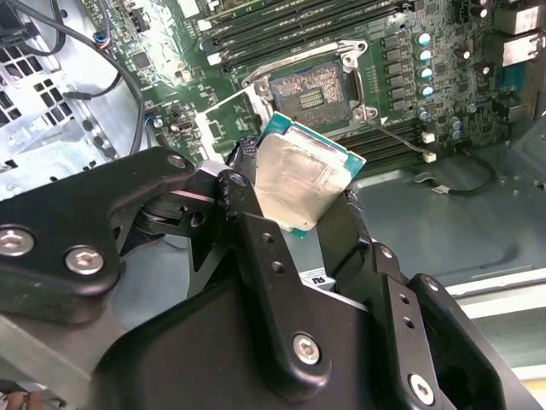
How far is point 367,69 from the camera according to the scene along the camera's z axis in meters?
0.270

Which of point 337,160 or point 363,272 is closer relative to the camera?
point 363,272

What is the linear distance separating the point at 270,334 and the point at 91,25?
29.3 cm

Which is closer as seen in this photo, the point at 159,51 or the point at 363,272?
the point at 363,272

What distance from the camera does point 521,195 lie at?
9.75 inches

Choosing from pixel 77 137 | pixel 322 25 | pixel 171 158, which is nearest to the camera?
pixel 171 158

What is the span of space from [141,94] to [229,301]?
25.0 cm

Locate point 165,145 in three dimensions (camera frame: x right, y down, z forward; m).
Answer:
(-0.096, -0.053, 0.309)

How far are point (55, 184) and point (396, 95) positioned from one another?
10.46 inches

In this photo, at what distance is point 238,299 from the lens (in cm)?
7.3

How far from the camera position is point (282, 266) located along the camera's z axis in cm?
8.0

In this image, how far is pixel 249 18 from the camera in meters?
0.248

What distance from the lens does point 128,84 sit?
272mm

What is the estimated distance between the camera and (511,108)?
10.31 inches

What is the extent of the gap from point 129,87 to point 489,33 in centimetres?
28.2

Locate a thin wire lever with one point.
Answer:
(401, 137)

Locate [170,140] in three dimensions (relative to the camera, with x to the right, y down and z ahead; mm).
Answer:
(-93, -58, 310)

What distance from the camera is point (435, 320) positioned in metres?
0.101

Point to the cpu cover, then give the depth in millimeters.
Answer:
(296, 62), 266 millimeters
